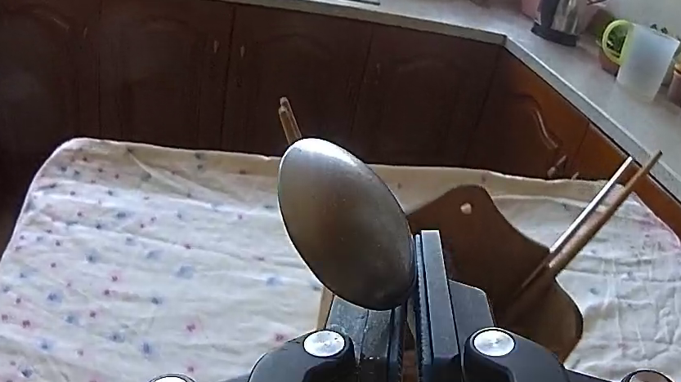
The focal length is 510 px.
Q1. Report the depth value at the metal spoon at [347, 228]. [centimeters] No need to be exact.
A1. 8 centimeters

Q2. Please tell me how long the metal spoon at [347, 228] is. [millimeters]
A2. 35 millimeters

